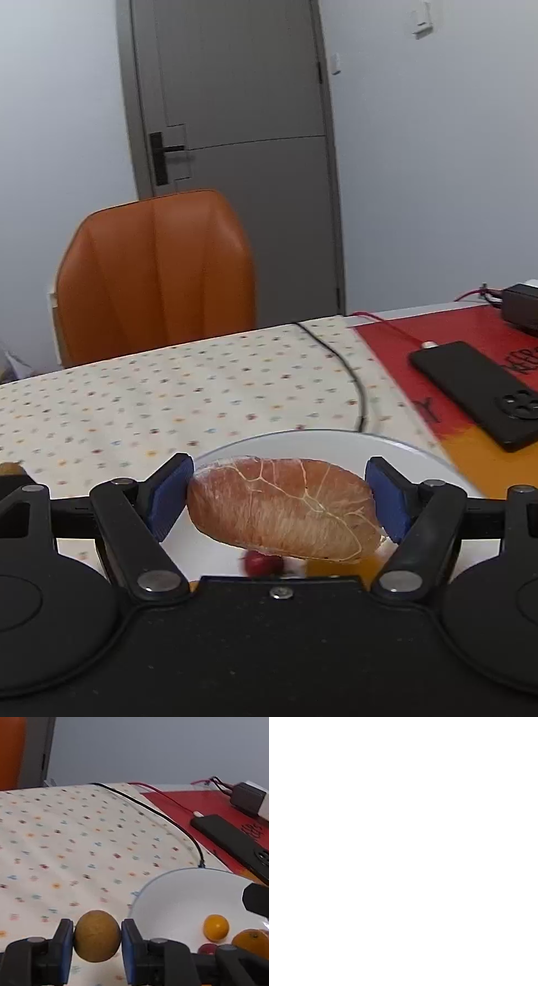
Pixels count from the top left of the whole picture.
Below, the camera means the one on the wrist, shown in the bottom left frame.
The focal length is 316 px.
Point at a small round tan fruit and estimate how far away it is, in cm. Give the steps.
Position in the image: (97, 936)
Opposite edges: (97, 910), (97, 962)
Size in pixels = 962 - 910 = 52 px
Actual size ≈ 2.5 cm
Depth = focal length · actual size / size in pixels = 316 · 2.5 / 52 = 15.2 cm
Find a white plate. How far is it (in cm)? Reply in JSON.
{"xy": [170, 896], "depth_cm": 28.1}
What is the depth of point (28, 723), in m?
1.747
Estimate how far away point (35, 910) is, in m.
0.268
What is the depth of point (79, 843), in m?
0.374
